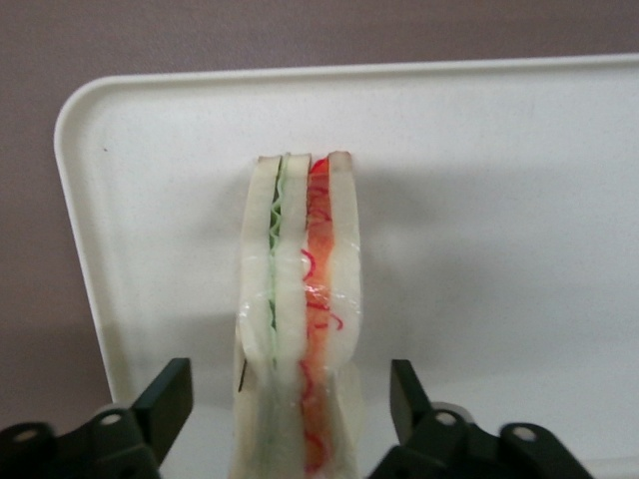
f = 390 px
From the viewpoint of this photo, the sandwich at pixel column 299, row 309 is 14.2cm away.
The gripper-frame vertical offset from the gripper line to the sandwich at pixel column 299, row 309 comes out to 3.2cm up.
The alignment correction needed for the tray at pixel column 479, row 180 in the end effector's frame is 9.5cm right and 7.9cm up.
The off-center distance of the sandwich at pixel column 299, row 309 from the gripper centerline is 0.4cm right.
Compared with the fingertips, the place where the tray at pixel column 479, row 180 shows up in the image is higher.
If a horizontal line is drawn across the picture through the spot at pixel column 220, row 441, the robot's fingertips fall above it.
